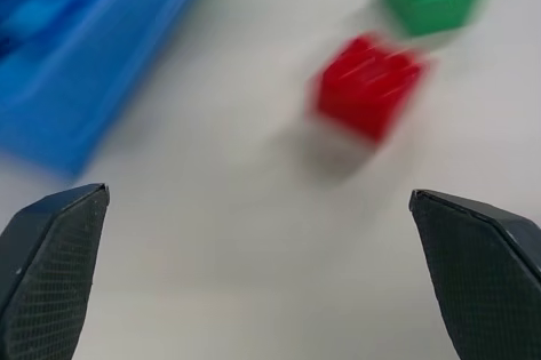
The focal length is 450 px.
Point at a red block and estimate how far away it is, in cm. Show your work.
Pixel: (367, 86)
Endpoints: (341, 125), (389, 48)
Size in pixels = sqrt((389 - 341)**2 + (125 - 48)**2) = 91 px
Physical size ~ 3.3 cm
Distance = focal length * physical size / size in pixels = 450 * 3.3 / 91 = 16.3 cm
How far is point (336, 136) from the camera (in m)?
0.18
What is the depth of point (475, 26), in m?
0.20
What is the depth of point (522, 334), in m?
0.07
